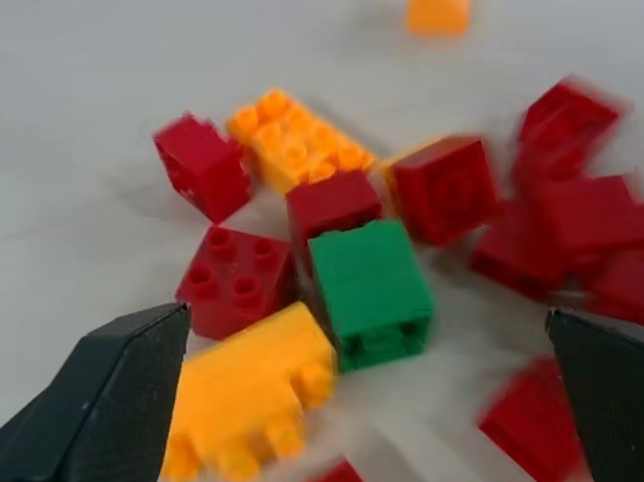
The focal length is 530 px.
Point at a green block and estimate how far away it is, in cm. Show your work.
Pixel: (369, 283)
Opposite edges: (354, 230), (394, 358)
Size in pixels = sqrt((394 - 354)**2 + (358 - 230)**2) = 134 px
True size ~ 4.6 cm
Depth = focal length * true size / size in pixels = 530 * 4.6 / 134 = 18.2 cm
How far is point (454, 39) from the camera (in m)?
0.276
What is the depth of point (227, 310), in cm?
17.9
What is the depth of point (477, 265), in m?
0.199
